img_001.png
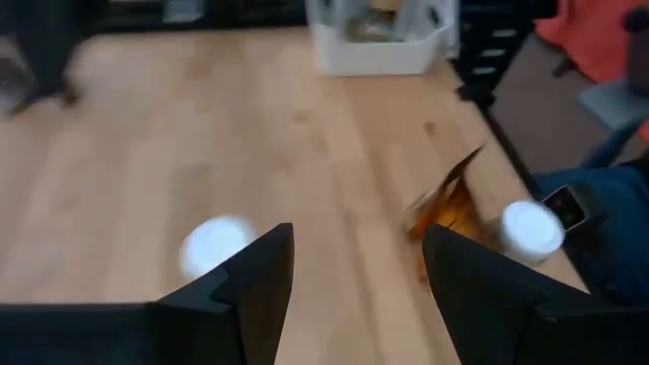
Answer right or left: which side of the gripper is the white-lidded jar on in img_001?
Right.
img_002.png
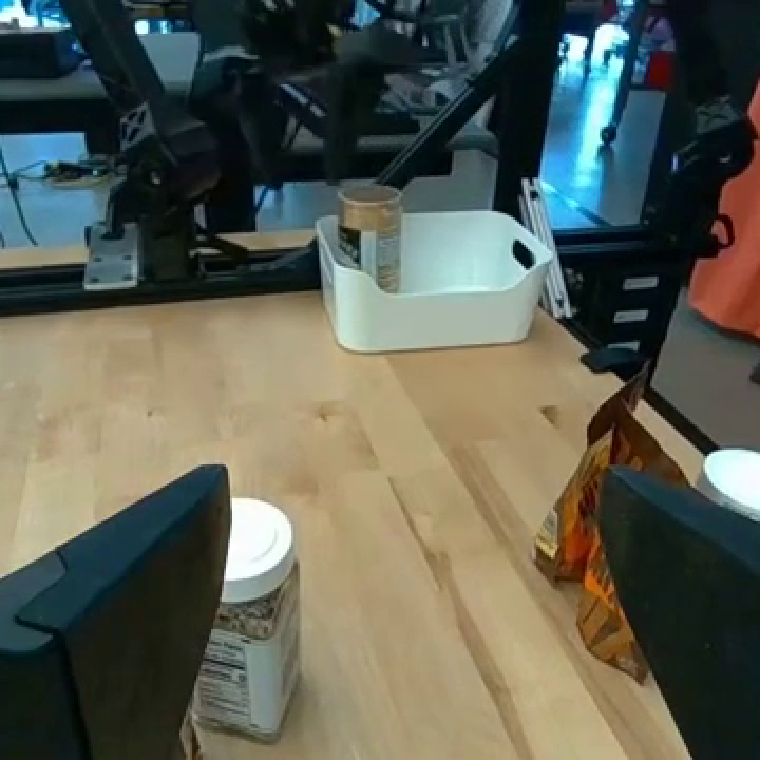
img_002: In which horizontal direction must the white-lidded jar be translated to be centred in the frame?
Left.
